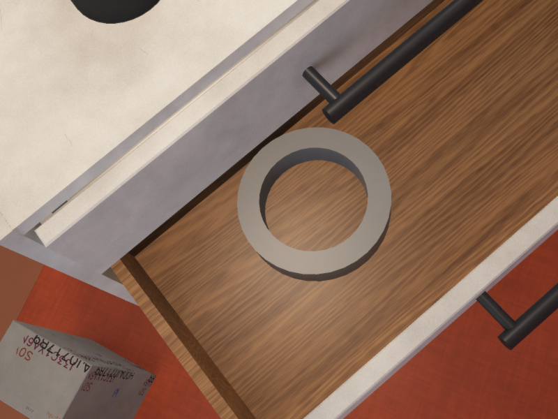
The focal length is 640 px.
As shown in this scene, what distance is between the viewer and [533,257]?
2.244ft

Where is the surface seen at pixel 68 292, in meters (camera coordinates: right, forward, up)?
(-0.250, 0.755, -0.099)

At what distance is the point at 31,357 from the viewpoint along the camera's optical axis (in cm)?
56.3

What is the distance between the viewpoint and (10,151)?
331 millimetres

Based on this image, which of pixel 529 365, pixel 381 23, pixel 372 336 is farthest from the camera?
pixel 529 365

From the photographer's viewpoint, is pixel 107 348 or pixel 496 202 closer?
pixel 496 202

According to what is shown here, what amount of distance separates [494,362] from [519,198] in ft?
0.905

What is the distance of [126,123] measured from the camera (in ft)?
1.066

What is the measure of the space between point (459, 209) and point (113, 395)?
0.383 metres

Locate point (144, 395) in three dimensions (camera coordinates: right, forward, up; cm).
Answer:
(-14.8, 70.0, -20.4)

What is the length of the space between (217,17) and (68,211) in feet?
0.418

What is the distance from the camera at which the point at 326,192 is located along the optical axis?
46.8 cm

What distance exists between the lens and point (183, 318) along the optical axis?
0.456m

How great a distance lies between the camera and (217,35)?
33.2 centimetres

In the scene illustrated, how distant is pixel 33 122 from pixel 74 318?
1.505ft

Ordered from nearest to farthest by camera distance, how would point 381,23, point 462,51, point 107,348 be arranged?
point 381,23 → point 462,51 → point 107,348

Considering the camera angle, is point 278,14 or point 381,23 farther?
point 381,23

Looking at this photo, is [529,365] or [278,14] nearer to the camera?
[278,14]

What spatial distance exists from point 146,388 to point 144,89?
45.6 cm

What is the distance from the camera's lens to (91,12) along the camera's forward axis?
339mm

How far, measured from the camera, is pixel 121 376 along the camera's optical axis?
2.034 feet

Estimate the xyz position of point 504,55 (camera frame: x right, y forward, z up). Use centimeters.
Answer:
(17.0, 47.9, 11.6)

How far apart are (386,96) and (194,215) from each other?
0.170 m
